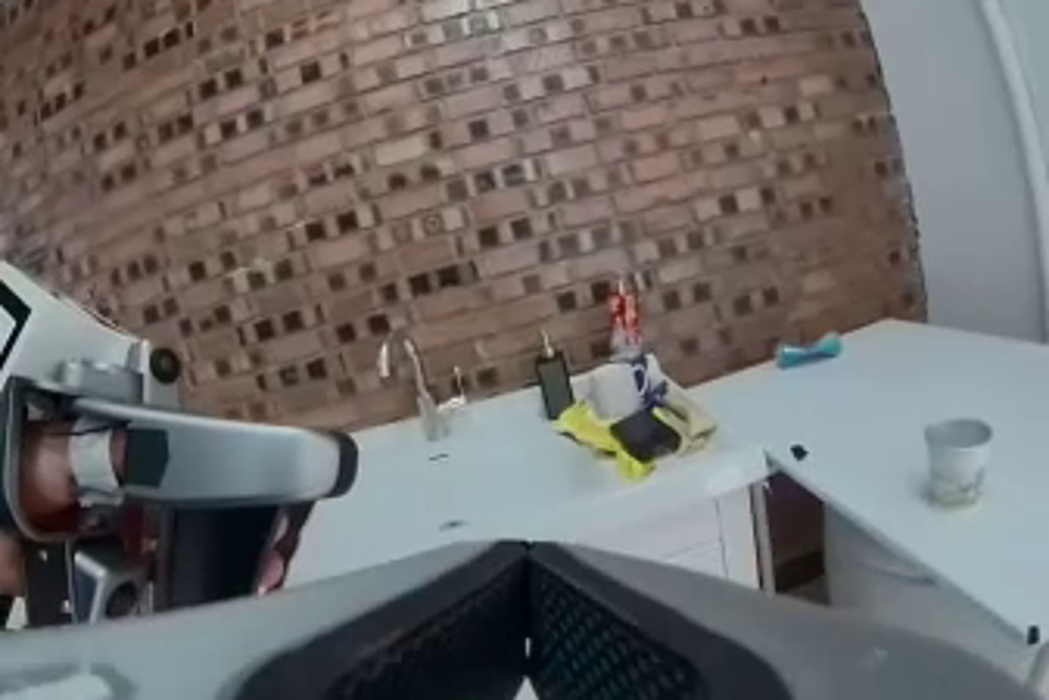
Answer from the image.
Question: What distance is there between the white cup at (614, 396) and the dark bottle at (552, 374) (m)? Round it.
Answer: My estimate is 0.14 m.

